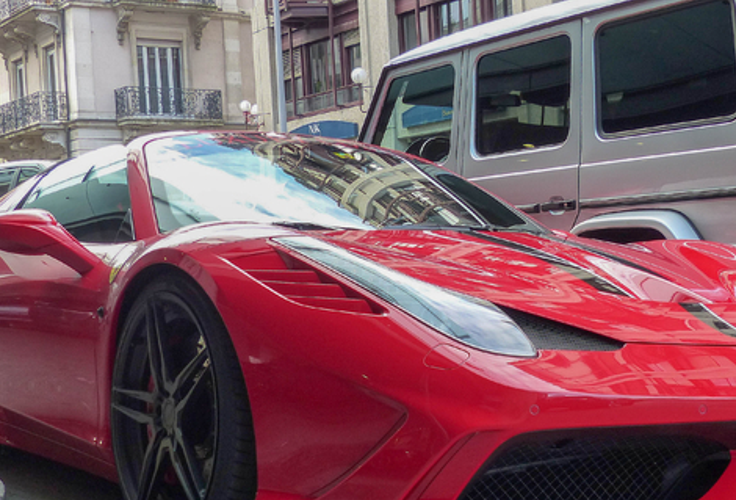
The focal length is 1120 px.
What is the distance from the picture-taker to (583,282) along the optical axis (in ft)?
8.91

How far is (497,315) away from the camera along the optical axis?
2.37m

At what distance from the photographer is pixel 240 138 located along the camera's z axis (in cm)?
367

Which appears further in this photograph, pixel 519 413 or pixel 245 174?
pixel 245 174

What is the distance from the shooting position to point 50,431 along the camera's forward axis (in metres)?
3.34

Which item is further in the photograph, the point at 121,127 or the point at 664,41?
the point at 121,127

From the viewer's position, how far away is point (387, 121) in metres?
7.04

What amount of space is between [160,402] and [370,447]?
2.50 feet

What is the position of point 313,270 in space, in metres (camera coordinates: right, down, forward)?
(-0.12, 0.05, 2.53)

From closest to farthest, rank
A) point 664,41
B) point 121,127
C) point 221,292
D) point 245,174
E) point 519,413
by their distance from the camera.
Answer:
1. point 519,413
2. point 221,292
3. point 245,174
4. point 664,41
5. point 121,127

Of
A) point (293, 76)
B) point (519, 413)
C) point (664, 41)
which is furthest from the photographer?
point (293, 76)

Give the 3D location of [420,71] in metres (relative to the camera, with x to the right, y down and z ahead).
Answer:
(0.32, -1.09, 6.84)

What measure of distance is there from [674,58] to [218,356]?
3.50m

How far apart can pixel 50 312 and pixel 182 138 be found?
709mm

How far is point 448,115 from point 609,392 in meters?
4.53

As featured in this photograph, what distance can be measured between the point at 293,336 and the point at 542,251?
908mm

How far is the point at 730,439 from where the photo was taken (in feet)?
7.72

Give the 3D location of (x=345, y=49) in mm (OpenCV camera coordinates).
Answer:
(-498, -4416, 24742)

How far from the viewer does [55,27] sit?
33473mm

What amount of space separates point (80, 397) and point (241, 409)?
2.71 feet

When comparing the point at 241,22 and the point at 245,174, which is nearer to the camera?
the point at 245,174

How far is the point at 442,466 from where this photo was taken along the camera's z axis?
2.18 m

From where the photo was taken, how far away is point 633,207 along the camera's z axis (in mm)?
5334
